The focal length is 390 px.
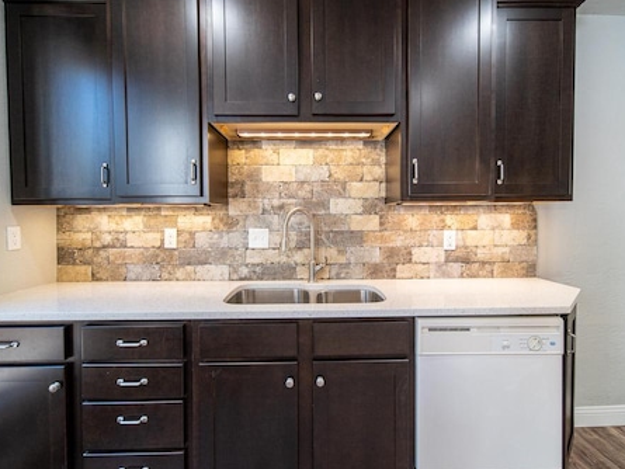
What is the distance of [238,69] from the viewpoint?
6.28 feet

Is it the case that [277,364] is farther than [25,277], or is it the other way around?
[25,277]

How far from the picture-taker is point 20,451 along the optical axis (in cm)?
168

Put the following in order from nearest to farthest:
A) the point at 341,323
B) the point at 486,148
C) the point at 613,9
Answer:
the point at 341,323
the point at 486,148
the point at 613,9

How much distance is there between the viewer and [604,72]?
2.41 metres

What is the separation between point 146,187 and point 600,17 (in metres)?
2.87

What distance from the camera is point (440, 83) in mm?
1947

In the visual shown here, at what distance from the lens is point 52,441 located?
1.68m

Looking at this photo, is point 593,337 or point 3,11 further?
point 593,337

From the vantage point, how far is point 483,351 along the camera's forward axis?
1687 millimetres

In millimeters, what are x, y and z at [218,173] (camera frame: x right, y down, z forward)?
(-512, -334, 2150)

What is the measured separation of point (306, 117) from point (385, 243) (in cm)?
90

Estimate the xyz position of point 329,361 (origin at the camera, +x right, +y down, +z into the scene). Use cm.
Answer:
(7, 55, 169)

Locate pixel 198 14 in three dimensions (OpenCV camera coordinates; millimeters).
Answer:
(-549, -1063, 1901)

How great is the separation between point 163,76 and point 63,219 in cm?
109

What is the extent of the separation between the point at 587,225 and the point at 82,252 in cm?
309

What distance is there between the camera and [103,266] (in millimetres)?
2346

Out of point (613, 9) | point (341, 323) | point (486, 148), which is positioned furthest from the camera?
point (613, 9)

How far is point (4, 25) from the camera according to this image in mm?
1978

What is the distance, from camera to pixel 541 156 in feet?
6.65

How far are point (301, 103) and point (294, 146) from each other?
1.42ft

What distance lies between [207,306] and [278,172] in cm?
97
